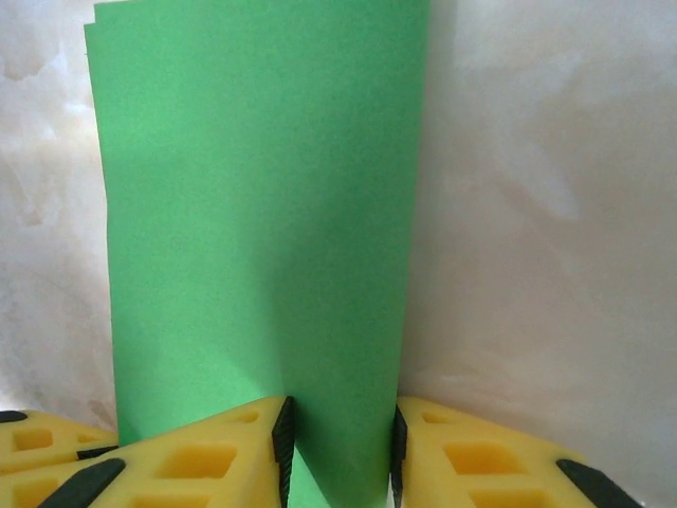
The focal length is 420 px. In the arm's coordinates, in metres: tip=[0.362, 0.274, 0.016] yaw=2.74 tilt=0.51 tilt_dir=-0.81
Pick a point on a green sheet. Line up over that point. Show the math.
Green sheet: at (259, 121)
Going straight down, the gripper lands at: (341, 415)
Offset right in the image ≈ -0.018 m
Offset up in the image ≈ 0.064 m
Image right, in the arm's axes = (cos(yaw), sin(yaw)) = (cos(2.74), sin(2.74)) = (-0.920, 0.391)
Image up, in the arm's axes = (-sin(yaw), cos(yaw)) = (-0.391, -0.920)
Move = offset right × image right + offset up × image up = -0.018 × (-0.920, 0.391) + 0.064 × (-0.391, -0.920) = (-0.008, -0.066) m
New position = tip + move = (0.362, 0.274) + (-0.008, -0.066) = (0.354, 0.208) m
Distance to move = √((-0.008)² + (-0.066)²) = 0.066 m
Already lined up (within 0.02 m)? 0.066 ≥ 0.02, so no
